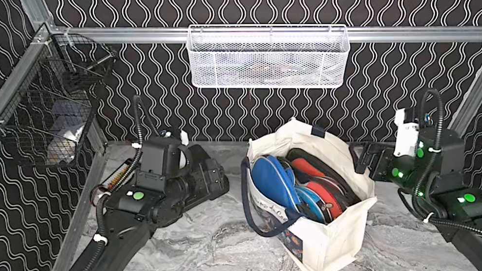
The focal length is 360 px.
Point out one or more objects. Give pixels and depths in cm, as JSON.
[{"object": "red paddle case", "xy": [333, 189], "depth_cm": 88.3}, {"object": "royal blue paddle case", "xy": [271, 173], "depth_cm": 85.9}, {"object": "teal paddle case", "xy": [311, 207], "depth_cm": 84.8}]
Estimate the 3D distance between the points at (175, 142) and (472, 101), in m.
0.94
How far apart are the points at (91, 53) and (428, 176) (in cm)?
92.4
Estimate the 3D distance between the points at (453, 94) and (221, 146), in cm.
74.8
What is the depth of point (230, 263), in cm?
95.7
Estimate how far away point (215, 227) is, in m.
1.03
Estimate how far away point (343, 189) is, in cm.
89.7
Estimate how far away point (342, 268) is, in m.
0.94
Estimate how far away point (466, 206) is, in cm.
53.3
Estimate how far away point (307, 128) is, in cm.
91.5
